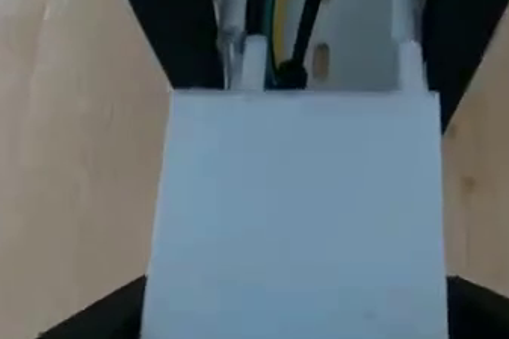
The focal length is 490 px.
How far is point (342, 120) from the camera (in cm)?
9.2
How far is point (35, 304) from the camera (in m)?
0.139
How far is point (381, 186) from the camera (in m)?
0.088
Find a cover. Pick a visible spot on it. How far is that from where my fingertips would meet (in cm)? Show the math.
Where the fingertips would meet: pixel (310, 306), depth: about 10.9 cm
Cover: pixel (296, 280), depth: about 8.4 cm
Forward = object depth - fingertip depth = 8.4 - 10.9 = -2.5 cm
Right of the fingertips: about -0.5 cm
Down from the fingertips: about -0.9 cm
Distance = sqrt(forward^2 + right^2 + down^2) = sqrt((-2.5)^2 + (-0.5)^2 + (-0.9)^2) = 2.7 cm
